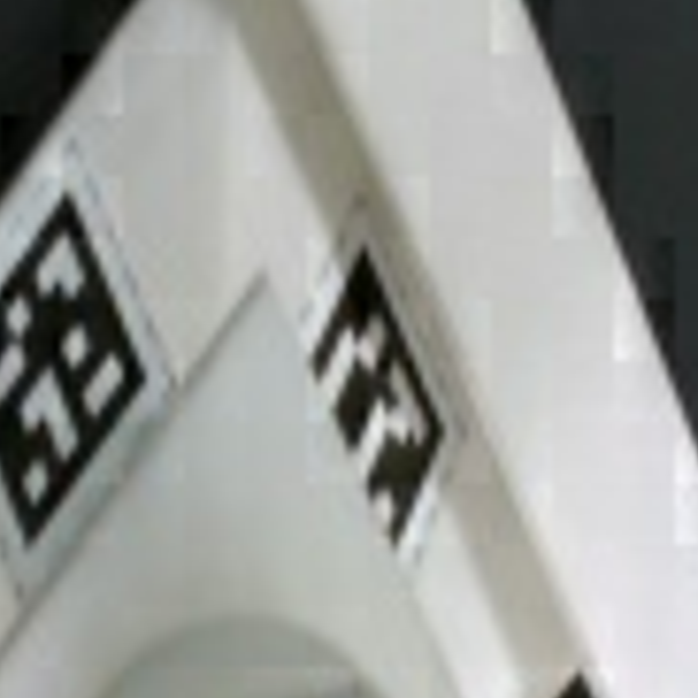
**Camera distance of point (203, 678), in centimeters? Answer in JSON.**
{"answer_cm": 11.3}

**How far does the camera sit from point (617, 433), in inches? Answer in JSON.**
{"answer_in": 6.3}

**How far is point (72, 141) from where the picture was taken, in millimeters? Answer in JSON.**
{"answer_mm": 162}

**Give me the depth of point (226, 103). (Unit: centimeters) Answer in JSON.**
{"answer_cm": 15.8}

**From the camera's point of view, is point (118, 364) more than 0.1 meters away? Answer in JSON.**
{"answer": true}

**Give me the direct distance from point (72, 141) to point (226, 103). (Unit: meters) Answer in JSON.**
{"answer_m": 0.021}

